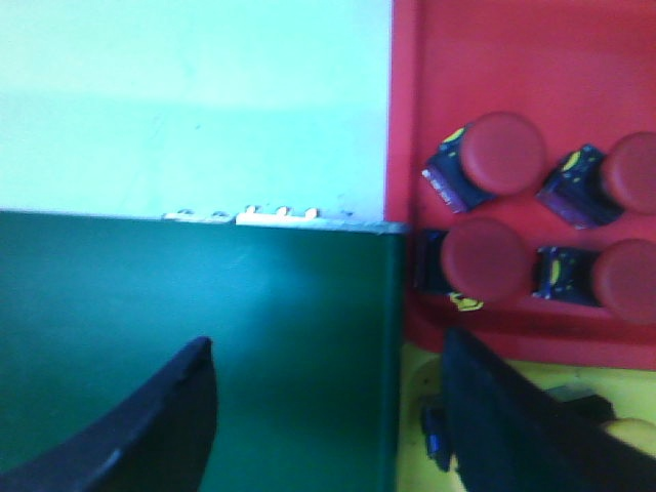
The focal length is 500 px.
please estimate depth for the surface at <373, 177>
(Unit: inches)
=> 11.8
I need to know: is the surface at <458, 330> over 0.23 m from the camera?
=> no
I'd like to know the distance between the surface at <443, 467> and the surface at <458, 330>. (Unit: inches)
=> 7.2
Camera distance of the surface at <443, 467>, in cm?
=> 26.2
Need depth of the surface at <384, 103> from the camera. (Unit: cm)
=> 30.3
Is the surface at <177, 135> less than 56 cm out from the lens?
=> yes
